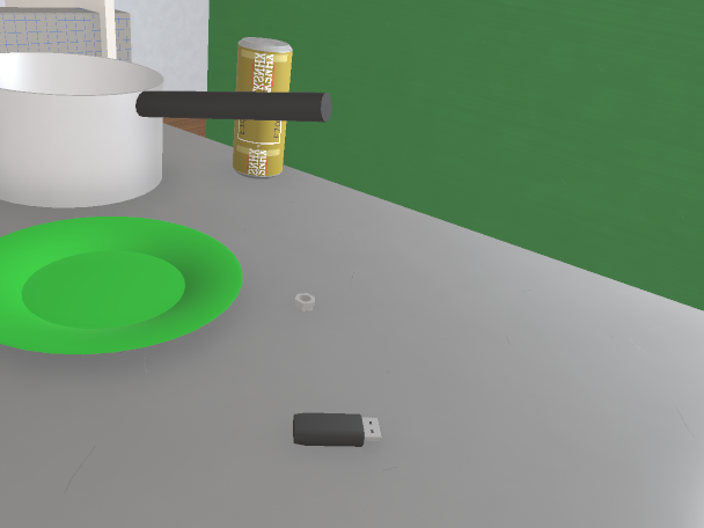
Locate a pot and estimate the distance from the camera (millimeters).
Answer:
(95, 130), 478 millimeters

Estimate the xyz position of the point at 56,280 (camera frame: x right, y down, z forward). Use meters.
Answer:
(-0.197, 0.011, 0.391)

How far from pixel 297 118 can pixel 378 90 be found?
0.547m

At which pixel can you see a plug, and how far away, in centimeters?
(334, 430), 29.7 centimeters

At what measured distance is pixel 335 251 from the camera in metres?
0.494

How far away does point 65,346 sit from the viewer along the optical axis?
319 millimetres

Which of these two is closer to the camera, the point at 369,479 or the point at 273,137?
the point at 369,479

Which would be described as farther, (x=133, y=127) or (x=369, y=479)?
(x=133, y=127)

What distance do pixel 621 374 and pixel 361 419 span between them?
194 mm

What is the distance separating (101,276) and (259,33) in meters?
0.770

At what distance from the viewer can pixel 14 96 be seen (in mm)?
447

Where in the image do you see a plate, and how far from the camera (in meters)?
[102, 285], 0.394 meters

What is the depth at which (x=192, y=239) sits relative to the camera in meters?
0.451

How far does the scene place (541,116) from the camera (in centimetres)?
84.8

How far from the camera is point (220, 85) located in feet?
3.727

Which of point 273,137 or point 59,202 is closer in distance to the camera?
point 59,202

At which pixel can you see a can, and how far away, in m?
(261, 137), 0.594 m

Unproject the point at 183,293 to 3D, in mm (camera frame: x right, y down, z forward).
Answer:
(-114, 20, 399)

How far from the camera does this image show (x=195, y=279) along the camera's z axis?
41.1 centimetres

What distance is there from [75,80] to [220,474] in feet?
1.590

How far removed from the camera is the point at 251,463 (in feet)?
0.929
